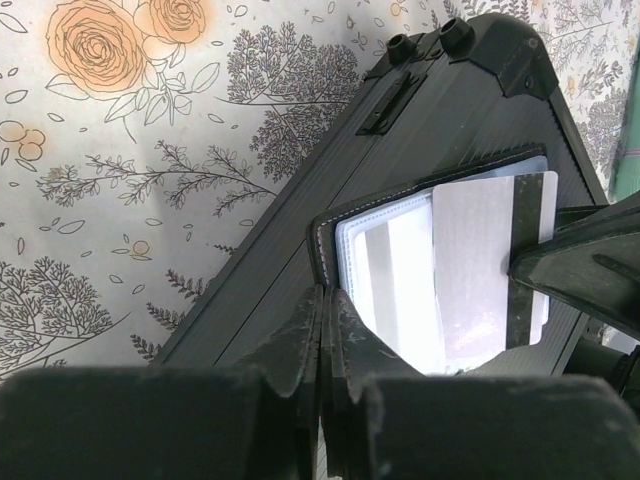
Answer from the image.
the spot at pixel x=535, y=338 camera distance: 0.207 m
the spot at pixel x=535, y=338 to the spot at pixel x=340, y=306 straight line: 0.137 m
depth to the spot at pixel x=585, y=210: 0.234 m
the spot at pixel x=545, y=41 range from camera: 0.392 m
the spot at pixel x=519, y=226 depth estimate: 0.184 m
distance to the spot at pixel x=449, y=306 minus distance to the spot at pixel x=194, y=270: -0.049 m
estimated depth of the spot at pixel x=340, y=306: 0.118 m
